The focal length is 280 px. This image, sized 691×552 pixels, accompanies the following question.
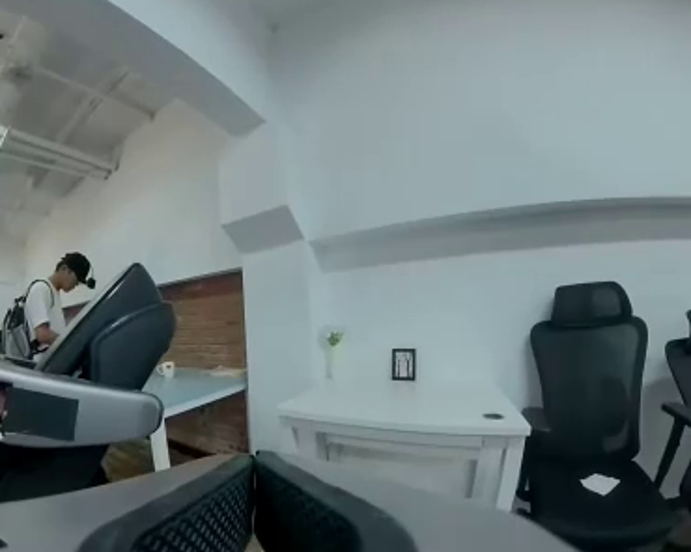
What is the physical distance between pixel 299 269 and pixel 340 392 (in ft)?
2.05

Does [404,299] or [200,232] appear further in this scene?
[200,232]

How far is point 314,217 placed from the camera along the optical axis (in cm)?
144.1

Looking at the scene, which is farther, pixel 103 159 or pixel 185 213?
pixel 103 159

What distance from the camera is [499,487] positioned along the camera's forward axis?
28.81 inches

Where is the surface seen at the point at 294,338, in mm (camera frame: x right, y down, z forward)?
(-246, 309, 1357)

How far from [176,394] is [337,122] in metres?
1.64

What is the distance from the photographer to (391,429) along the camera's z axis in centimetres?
79.7

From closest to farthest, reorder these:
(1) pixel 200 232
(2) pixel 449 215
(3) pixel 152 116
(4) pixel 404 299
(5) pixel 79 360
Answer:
(5) pixel 79 360, (2) pixel 449 215, (4) pixel 404 299, (1) pixel 200 232, (3) pixel 152 116

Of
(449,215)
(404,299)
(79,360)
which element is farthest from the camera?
(404,299)

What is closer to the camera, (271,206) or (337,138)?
(271,206)

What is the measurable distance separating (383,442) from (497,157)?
1.23 meters

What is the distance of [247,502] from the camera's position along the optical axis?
0.256 ft

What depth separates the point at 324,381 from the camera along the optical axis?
1356 millimetres

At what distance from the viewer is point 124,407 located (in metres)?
0.10

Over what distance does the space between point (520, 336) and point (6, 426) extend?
60.23 inches

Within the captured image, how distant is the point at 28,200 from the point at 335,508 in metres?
5.29

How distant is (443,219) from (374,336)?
642 millimetres

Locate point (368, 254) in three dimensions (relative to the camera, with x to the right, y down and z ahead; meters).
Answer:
(0.121, -0.111, 1.503)

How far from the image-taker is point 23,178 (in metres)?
2.14

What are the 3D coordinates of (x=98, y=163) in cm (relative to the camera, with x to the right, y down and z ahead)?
(-244.3, -129.7, 212.9)

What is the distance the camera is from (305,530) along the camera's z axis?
0.06m

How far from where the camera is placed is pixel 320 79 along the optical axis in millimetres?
1533
